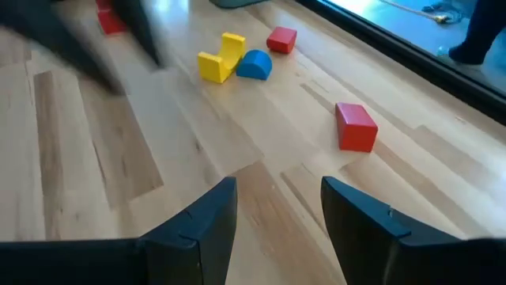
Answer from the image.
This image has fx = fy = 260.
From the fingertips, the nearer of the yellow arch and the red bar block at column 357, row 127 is the red bar block.
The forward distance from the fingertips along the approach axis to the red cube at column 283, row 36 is 0.266 meters.
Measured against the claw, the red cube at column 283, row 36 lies right.
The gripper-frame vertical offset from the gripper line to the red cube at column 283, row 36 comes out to 0.068 meters up.
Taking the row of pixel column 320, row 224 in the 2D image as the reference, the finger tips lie above it.
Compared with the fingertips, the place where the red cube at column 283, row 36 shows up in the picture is higher.
